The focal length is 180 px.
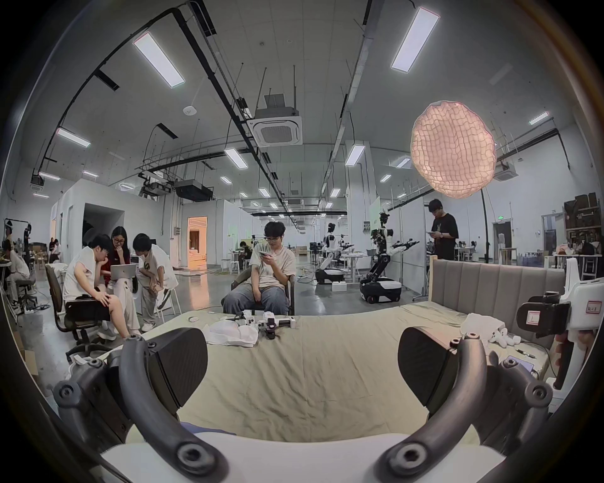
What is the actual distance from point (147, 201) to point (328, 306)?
773.4cm

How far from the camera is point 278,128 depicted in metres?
3.020

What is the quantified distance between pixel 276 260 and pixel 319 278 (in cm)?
272.3

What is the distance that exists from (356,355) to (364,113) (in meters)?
6.176

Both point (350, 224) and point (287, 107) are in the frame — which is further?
point (350, 224)

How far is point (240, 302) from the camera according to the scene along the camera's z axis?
4.222ft

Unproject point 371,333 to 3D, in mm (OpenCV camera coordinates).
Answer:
(384, 509, 863)

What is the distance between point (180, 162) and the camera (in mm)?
4449

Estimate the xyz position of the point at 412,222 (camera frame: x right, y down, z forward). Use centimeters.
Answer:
(209.0, -36.8, 295.2)

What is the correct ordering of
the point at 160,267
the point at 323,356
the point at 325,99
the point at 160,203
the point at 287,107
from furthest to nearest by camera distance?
1. the point at 160,203
2. the point at 325,99
3. the point at 287,107
4. the point at 160,267
5. the point at 323,356

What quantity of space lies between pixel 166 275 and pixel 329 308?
2.332 metres

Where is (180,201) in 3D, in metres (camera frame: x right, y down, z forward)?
(-5.450, -1.825, 6.638)

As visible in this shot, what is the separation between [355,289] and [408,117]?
5528 millimetres

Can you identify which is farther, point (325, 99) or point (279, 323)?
point (325, 99)

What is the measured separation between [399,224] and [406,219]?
0.305 meters

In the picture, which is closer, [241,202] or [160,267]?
[160,267]

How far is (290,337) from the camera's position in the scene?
2.855 feet

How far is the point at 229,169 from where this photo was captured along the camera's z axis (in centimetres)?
714.6

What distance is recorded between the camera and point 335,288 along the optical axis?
3670 mm

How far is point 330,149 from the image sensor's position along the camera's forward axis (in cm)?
658.6

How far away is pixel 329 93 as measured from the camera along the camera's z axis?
3.819 metres

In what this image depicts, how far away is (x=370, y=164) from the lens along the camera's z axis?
20.547ft

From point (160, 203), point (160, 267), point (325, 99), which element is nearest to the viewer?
point (160, 267)
